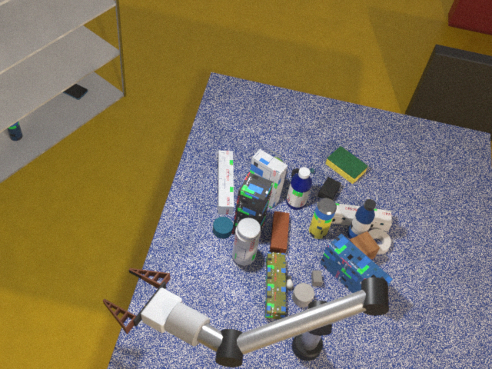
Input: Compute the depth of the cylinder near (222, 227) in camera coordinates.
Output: 1.7 metres
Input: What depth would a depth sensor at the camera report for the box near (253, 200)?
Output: 1.6 metres
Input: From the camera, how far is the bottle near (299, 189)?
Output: 1.7 metres
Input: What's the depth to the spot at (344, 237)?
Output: 1.6 metres
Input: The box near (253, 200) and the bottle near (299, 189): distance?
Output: 0.2 metres
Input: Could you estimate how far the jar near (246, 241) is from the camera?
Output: 1.6 metres
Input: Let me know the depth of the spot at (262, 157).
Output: 1.7 metres
